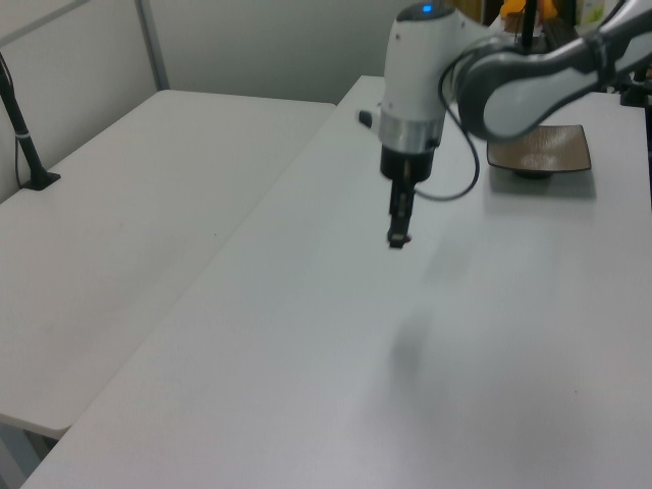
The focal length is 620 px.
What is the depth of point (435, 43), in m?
0.744
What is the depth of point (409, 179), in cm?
86.6
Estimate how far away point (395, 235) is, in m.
0.943
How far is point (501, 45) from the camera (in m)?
0.751
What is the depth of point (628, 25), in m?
0.683
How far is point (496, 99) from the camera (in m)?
0.698
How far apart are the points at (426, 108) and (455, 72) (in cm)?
5.6
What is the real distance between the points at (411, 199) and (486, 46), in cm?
24.1
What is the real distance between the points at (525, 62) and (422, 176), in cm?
21.8
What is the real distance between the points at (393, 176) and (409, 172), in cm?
2.3
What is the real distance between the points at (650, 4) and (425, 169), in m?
0.326
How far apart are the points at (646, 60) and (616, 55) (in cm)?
4.3
